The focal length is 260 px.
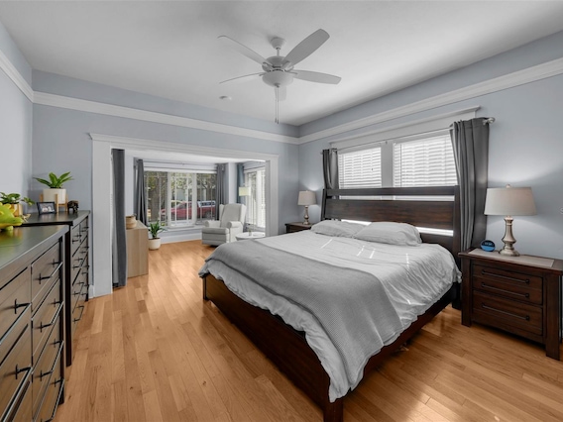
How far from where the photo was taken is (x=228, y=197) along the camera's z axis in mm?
7875

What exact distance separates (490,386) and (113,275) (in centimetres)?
416

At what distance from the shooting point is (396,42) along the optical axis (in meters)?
2.49

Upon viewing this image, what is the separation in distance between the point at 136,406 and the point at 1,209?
1421 mm

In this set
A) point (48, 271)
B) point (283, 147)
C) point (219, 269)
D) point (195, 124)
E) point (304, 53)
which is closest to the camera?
point (48, 271)

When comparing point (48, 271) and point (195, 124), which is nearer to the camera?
point (48, 271)

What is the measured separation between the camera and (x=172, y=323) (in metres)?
2.64

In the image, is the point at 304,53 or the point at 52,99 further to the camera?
the point at 52,99

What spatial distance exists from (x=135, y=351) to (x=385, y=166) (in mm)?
3634

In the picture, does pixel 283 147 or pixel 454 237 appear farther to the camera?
pixel 283 147

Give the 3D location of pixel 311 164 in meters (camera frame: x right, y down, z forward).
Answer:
(0.57, -0.88, 5.02)

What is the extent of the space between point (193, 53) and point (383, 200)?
9.74 feet

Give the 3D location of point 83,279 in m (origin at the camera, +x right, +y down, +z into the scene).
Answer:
(-2.10, 0.73, 2.77)

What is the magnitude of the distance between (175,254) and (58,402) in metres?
4.28

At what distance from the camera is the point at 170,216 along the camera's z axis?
736 cm

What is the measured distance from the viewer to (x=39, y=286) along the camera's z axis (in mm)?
1158

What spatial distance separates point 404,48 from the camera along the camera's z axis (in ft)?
8.49

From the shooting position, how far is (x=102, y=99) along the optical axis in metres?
3.34

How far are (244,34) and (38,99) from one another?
255 cm

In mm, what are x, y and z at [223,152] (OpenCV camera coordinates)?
(-959, -971, 4312)

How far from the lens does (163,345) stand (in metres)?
2.26

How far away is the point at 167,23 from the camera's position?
2.21m

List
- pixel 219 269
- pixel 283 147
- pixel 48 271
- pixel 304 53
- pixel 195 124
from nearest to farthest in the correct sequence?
1. pixel 48 271
2. pixel 304 53
3. pixel 219 269
4. pixel 195 124
5. pixel 283 147
